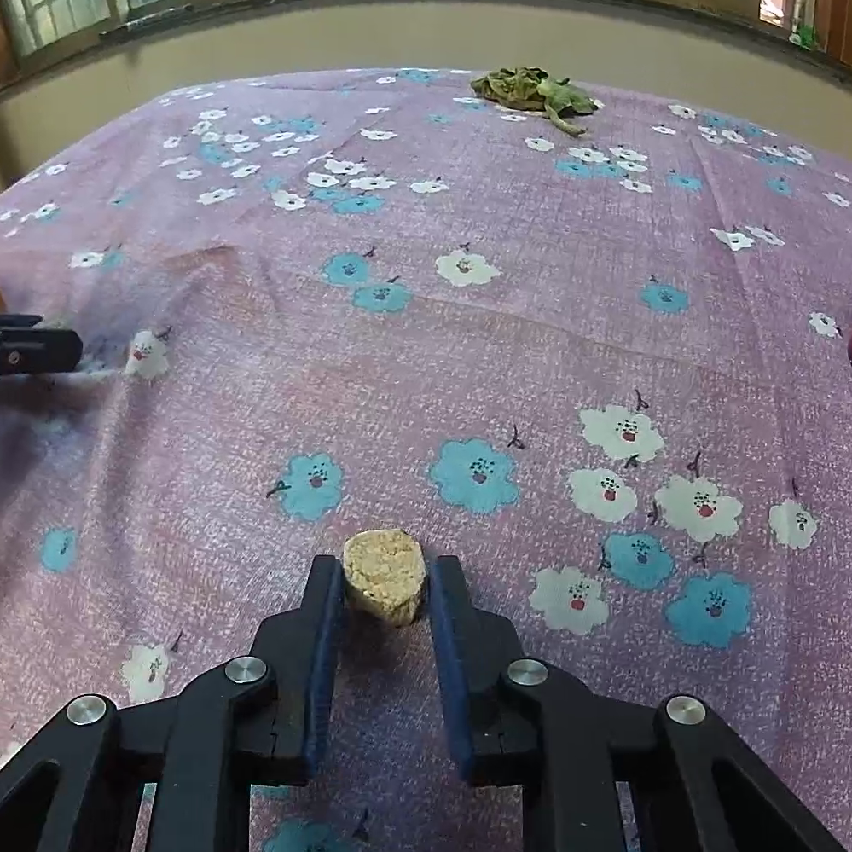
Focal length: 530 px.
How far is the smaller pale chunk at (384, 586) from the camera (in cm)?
13.0
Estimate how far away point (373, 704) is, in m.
0.109
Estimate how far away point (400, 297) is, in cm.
20.2
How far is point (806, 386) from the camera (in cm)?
15.6
